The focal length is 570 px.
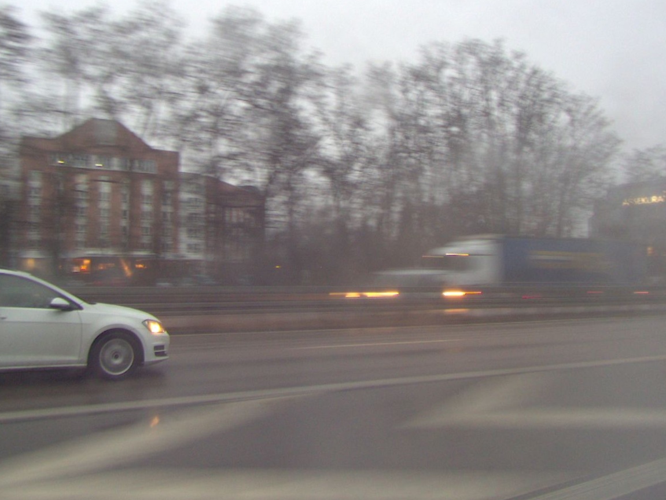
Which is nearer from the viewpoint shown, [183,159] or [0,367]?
[0,367]

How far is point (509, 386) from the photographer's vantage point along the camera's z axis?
759cm

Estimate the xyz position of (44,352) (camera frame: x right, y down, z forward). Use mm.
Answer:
(-3585, 1226, 6713)

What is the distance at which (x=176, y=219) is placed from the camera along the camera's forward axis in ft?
103

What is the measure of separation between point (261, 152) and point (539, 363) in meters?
34.1

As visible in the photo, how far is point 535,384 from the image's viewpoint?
778cm

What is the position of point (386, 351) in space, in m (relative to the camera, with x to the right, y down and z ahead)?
(1.00, 1.85, 11.02)

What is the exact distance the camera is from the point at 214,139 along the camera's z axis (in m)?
40.8

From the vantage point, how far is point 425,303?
1887 centimetres

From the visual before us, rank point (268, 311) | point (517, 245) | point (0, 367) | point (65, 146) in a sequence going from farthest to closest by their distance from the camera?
1. point (65, 146)
2. point (517, 245)
3. point (268, 311)
4. point (0, 367)

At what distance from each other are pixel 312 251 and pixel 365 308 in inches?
1023

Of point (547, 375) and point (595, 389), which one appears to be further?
point (547, 375)

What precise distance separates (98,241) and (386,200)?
741 inches

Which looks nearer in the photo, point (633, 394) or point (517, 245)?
point (633, 394)

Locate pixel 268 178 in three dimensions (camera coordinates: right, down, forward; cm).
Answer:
(-493, -522, 4278)

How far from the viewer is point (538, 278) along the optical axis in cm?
3621

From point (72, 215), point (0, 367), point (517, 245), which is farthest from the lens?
point (517, 245)

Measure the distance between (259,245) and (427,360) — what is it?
33558mm

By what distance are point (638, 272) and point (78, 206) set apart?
37.1 m

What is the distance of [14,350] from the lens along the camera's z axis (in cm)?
642

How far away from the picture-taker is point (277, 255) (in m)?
42.2

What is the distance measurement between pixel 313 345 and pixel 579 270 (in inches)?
1217

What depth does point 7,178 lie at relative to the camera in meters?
32.1
